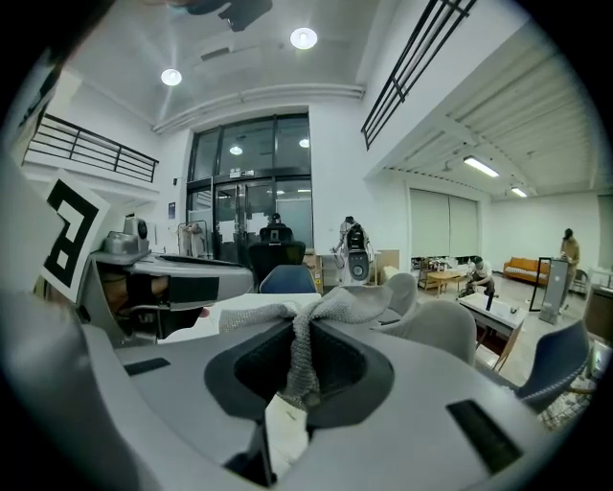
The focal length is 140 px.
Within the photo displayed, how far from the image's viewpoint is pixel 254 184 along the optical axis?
3298 mm

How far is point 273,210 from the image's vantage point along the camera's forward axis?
3360 millimetres

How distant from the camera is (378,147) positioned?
6.752 ft

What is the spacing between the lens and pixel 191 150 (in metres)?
3.036

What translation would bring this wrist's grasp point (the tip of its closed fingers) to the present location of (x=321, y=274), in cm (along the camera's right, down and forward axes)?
(33.2, 42.1, 250.3)

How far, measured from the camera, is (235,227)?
11.173 ft

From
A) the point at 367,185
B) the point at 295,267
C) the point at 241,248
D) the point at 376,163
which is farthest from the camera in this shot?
the point at 241,248

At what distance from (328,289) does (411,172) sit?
342.7 centimetres

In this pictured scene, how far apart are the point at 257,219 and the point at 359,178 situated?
2575 millimetres

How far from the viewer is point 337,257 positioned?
8.767 feet

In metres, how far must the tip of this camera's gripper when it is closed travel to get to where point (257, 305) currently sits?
0.568

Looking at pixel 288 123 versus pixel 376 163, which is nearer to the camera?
pixel 376 163

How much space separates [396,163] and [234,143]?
13.332 feet

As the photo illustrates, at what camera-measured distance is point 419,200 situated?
2978 mm

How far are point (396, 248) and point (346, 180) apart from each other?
6.364 feet

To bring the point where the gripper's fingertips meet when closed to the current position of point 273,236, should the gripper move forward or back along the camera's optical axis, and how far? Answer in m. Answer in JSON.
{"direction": "forward", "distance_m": 1.059}

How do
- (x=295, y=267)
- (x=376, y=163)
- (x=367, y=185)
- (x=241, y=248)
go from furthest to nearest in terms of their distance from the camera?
(x=241, y=248), (x=367, y=185), (x=376, y=163), (x=295, y=267)

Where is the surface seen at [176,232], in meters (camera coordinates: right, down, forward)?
(-3.289, -0.426, 3.022)

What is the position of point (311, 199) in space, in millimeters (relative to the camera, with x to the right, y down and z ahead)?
(190, -1140, 3257)

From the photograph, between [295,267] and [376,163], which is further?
[376,163]

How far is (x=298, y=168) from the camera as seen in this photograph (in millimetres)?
3181

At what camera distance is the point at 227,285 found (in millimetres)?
117

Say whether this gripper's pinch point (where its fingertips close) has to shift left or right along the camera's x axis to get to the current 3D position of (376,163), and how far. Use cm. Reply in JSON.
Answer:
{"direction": "right", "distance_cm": 133.9}

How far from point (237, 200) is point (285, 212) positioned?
1.291m

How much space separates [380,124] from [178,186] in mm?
4904

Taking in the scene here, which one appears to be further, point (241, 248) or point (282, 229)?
point (241, 248)

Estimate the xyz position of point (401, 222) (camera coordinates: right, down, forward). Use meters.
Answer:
(2.302, -0.609, 2.976)
